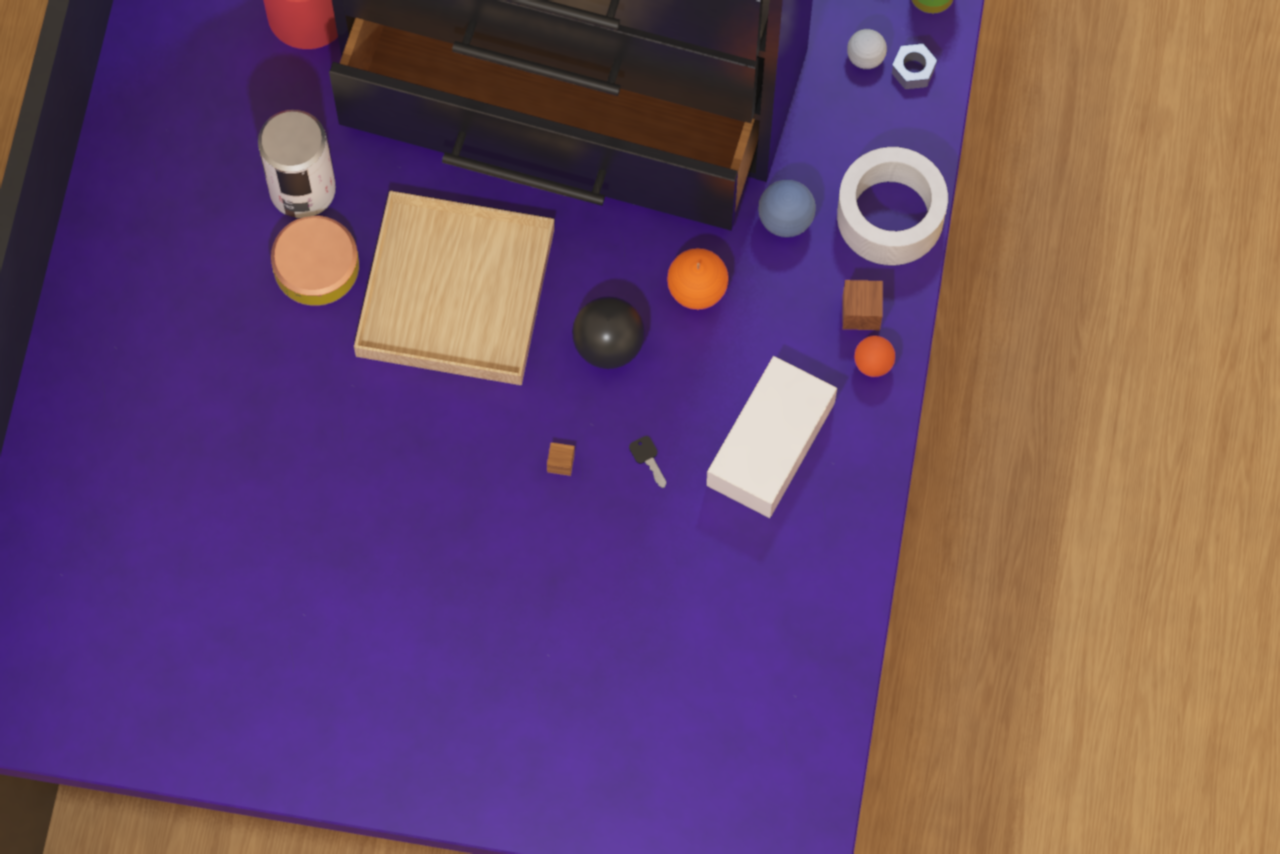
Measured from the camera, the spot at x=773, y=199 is 3.46 metres away.
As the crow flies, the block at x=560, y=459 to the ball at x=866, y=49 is 0.53 metres.
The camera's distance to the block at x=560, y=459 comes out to 3.40 metres.
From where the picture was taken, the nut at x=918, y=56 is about 3.57 metres away.
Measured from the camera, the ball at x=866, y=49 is 3.54 metres away.
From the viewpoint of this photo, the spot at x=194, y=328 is 3.47 metres away.
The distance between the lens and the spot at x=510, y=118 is 3.40 metres.
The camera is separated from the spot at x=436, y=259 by 3.50 metres.
